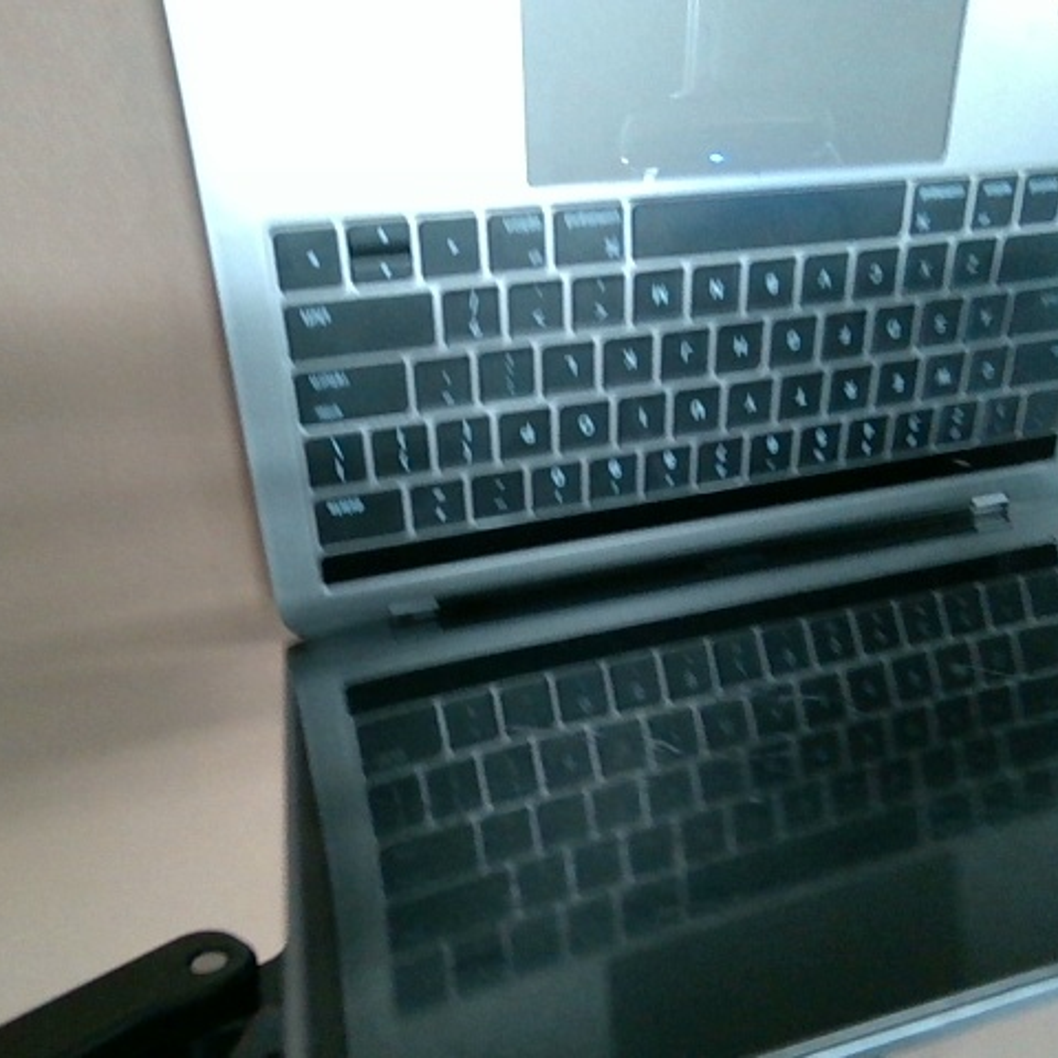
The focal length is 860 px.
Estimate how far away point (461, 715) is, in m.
0.223
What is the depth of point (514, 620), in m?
0.269
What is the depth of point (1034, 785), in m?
0.180
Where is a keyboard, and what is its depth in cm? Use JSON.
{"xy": [589, 369], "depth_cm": 25.6}
